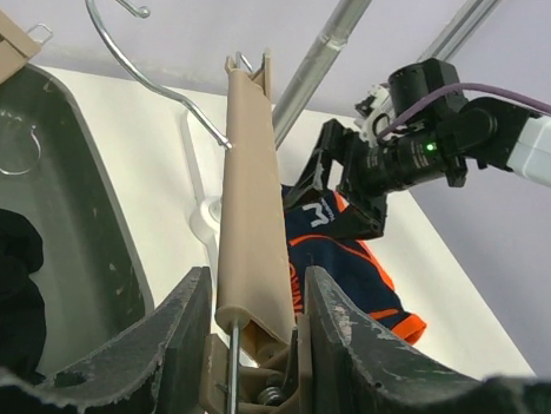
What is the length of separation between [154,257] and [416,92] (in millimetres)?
318

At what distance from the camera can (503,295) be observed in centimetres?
82.8

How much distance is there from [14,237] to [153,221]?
0.606 feet

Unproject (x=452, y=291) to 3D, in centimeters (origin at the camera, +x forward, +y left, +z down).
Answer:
(75.3, -26.1, 12.5)

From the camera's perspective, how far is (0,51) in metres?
0.48

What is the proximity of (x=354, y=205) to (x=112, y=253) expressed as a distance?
276 mm

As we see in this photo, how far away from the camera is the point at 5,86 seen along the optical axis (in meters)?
0.51

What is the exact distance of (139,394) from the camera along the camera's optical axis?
2.45 inches

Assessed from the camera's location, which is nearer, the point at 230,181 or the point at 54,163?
the point at 230,181

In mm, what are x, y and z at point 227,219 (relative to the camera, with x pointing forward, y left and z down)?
(168, 16, 4)

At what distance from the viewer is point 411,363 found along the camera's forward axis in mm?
80

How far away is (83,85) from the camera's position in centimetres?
63.3

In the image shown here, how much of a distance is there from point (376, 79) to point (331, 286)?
84.6 cm

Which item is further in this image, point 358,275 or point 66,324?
point 358,275

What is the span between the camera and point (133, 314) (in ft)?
1.33

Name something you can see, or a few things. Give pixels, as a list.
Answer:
- hanger [253, 202]

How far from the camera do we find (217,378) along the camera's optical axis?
0.13 meters

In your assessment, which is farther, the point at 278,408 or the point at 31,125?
the point at 31,125
